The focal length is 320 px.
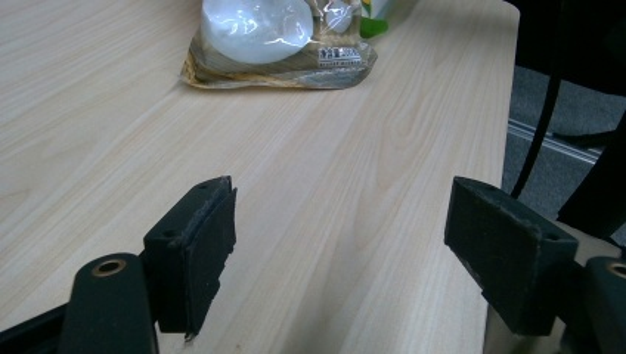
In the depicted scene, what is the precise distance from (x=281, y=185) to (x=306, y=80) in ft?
0.305

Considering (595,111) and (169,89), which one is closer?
(169,89)

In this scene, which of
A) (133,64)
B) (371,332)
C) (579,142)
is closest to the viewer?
(371,332)

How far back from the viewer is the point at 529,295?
0.224 ft

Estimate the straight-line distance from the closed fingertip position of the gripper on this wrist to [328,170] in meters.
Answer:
0.086

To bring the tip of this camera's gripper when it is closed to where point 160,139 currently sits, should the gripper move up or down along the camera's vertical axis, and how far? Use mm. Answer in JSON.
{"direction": "up", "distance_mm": 31}

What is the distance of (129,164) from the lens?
0.611 ft

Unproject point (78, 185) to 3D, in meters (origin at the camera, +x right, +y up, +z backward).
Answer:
(-0.128, -0.004, -0.174)

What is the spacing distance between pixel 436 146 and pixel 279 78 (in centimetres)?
12.2

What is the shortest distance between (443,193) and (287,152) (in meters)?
0.101

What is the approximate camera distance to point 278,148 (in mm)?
206

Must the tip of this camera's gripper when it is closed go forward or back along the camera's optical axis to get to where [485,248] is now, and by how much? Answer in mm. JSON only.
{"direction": "back", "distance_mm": 31}

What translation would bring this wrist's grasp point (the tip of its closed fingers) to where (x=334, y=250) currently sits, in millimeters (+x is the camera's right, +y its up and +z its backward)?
(1, -30, -53)

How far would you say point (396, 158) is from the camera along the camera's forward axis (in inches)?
8.30

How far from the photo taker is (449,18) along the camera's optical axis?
34.6cm

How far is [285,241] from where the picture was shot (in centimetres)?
16.7

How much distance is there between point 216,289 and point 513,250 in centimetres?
7.3

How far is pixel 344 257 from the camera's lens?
165 mm

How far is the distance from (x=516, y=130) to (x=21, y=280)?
140.4 centimetres

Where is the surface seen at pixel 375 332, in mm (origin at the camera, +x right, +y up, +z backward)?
(28, -70, -144)

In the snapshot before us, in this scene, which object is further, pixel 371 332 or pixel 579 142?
pixel 579 142

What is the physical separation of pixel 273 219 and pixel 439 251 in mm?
91

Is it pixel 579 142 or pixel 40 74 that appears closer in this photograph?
pixel 40 74

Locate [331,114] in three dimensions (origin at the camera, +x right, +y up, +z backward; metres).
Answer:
(0.013, 0.045, -0.231)

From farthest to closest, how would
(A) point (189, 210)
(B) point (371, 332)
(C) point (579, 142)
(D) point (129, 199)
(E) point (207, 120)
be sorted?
(C) point (579, 142), (E) point (207, 120), (D) point (129, 199), (B) point (371, 332), (A) point (189, 210)

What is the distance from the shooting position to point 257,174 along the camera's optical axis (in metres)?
0.191

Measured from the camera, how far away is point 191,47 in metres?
0.230
